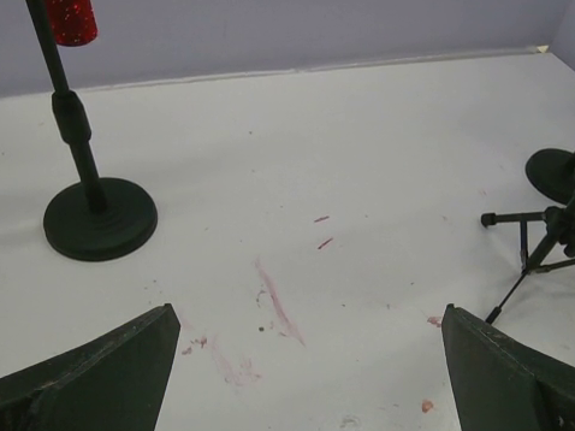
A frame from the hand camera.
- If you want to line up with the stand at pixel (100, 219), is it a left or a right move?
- left
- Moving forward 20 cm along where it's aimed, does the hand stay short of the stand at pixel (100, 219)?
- yes
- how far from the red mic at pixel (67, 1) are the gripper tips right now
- 0.360 m
